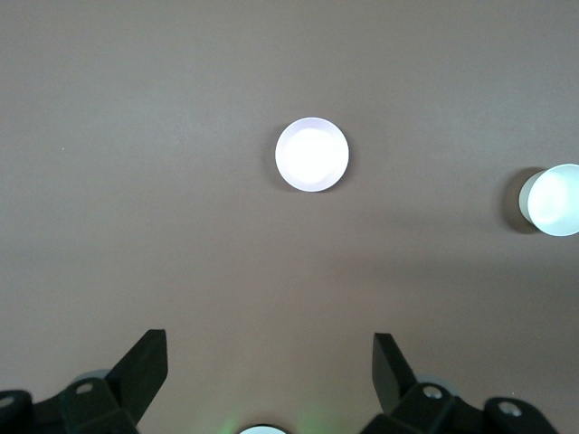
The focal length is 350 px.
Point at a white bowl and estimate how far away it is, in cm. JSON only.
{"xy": [554, 199], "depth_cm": 59.6}
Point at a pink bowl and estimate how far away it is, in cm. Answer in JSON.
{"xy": [312, 155], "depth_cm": 60.9}
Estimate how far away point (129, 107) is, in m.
0.615
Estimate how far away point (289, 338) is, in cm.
67.0
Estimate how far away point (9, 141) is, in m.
0.632
